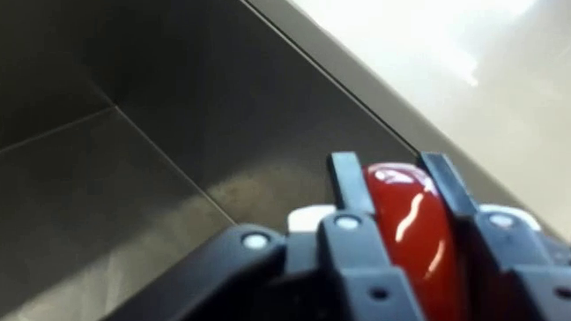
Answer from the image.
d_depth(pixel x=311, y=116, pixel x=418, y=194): 26.8 centimeters
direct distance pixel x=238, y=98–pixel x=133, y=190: 9.9 centimeters
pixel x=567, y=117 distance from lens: 49.7 centimeters
